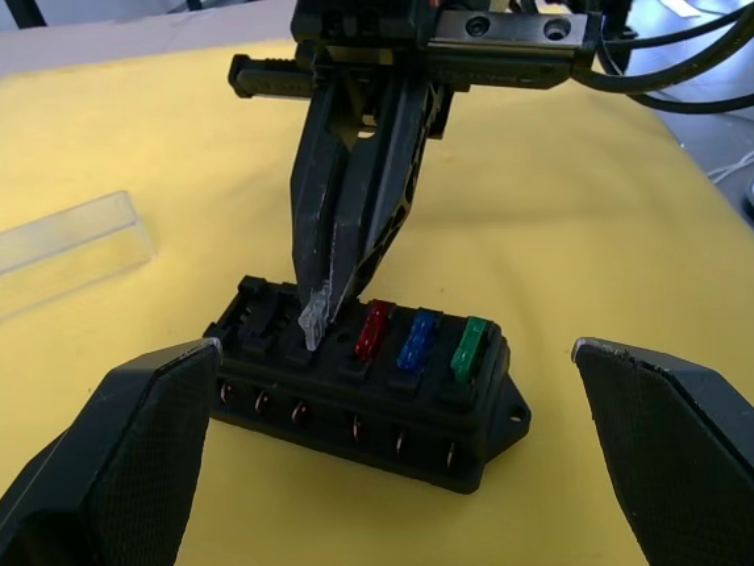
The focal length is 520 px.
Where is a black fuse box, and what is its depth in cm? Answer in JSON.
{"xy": [425, 427], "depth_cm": 13.6}
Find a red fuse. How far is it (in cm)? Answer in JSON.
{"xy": [370, 338], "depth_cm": 14.6}
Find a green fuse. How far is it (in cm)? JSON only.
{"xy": [463, 358], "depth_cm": 13.6}
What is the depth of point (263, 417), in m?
0.161
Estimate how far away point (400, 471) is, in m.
0.147
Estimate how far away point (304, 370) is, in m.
0.148
